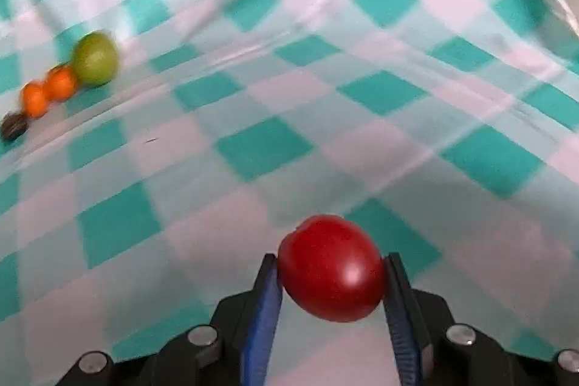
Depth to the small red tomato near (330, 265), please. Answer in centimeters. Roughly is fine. Roughly 10 cm
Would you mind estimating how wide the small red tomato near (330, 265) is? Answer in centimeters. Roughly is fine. Roughly 3 cm
